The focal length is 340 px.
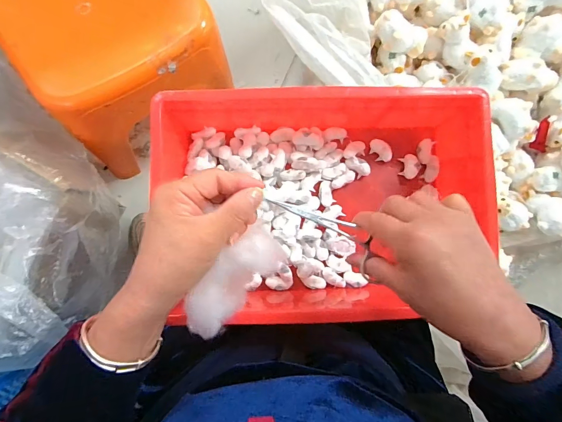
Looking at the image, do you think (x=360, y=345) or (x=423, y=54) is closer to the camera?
(x=360, y=345)

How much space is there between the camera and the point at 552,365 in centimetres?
24.5

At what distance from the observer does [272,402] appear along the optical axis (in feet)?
0.997

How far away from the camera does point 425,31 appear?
74.1cm

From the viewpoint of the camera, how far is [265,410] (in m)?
0.294

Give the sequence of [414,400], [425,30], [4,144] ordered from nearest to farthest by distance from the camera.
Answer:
[414,400] → [4,144] → [425,30]

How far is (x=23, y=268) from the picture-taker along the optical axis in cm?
50.3

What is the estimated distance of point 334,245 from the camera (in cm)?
43.0

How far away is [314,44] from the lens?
61.6cm

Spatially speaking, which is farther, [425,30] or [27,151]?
[425,30]

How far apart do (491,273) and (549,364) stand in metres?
0.075

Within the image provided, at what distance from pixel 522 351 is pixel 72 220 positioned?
1.916ft

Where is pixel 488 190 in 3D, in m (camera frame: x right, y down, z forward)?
(0.227, -0.022, 0.368)

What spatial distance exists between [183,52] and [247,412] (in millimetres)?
538

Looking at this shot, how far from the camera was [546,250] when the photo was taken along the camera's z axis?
834 mm

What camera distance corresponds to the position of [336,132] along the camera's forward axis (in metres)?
0.442

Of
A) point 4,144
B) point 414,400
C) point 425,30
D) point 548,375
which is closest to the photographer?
point 548,375

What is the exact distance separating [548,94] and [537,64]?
103 millimetres

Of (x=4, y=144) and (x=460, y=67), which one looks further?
(x=460, y=67)

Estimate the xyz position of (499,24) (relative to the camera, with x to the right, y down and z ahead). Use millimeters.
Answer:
(463, -396, 714)

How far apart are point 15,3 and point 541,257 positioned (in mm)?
1199

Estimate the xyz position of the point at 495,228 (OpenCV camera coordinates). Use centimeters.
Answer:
(23.1, 1.9, 36.3)

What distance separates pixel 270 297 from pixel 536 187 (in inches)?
28.95
